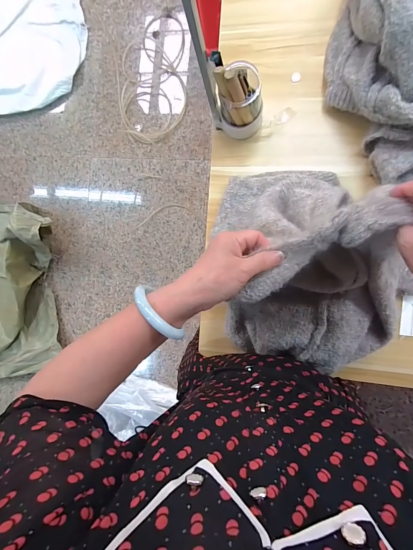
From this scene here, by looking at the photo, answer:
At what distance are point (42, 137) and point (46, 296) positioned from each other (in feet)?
2.689

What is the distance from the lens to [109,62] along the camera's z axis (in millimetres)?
1360

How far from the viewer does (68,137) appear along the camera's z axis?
1426 mm

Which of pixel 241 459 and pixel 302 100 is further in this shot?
pixel 302 100

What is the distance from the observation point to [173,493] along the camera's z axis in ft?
0.587

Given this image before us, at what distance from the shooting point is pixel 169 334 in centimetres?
27.8

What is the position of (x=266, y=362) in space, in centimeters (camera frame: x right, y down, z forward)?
(9.4, 13.8, 44.5)

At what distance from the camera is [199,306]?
277 mm

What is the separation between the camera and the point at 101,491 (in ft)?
0.701

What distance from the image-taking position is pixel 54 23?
140.8 cm

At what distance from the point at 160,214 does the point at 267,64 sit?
34.24 inches

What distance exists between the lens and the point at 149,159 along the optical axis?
1359mm

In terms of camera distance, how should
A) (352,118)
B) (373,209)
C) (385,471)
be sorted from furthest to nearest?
(352,118) → (373,209) → (385,471)

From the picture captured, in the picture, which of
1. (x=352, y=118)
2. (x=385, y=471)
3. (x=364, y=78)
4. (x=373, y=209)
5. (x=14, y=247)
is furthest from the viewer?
(x=14, y=247)

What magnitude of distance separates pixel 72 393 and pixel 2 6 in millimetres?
2158

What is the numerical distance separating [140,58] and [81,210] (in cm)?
77.7

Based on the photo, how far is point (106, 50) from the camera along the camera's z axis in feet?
4.461

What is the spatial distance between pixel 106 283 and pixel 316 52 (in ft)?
4.010

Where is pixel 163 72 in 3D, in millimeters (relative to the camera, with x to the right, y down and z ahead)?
(-198, -942, 1302)

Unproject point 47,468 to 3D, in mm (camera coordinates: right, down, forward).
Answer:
(-118, 145, 209)

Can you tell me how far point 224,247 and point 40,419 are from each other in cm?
22.8

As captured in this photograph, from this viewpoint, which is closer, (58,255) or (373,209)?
(373,209)

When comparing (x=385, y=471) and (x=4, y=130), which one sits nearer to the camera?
(x=385, y=471)
